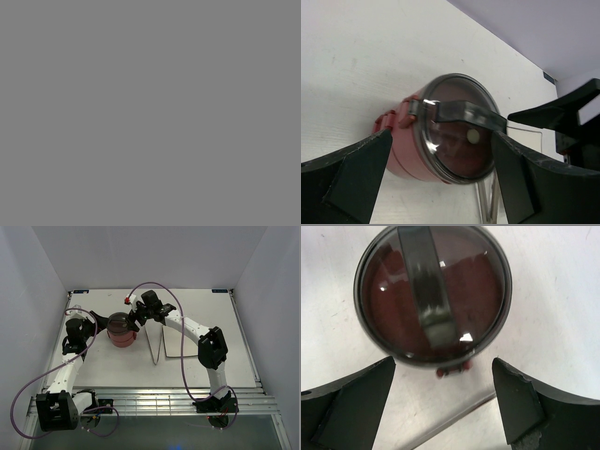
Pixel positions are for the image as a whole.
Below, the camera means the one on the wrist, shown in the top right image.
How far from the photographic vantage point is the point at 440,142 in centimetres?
20.4

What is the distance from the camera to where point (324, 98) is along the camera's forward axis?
10.76 inches

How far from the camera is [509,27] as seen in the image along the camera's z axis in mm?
602

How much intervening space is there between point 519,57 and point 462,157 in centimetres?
59.8

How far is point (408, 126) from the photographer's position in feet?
0.68

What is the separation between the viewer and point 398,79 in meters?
0.36

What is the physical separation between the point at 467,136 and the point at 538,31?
561mm

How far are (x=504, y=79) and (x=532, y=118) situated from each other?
1.126 ft

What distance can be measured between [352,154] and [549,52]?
805 millimetres

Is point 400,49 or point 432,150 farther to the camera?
point 400,49

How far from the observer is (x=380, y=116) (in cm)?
31.9

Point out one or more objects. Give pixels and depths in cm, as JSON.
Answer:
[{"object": "lunch box", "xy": [450, 131], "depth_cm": 21.7}]

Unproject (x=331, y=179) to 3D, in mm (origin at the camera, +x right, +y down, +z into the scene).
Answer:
(-48, 28, 76)

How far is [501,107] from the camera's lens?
545mm

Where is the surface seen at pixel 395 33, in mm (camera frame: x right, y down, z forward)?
(-107, -166, 376)

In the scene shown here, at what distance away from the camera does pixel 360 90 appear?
307 millimetres

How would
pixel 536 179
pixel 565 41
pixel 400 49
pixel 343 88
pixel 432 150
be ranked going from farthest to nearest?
pixel 565 41 > pixel 400 49 > pixel 343 88 > pixel 432 150 > pixel 536 179

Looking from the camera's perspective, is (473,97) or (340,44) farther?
(340,44)
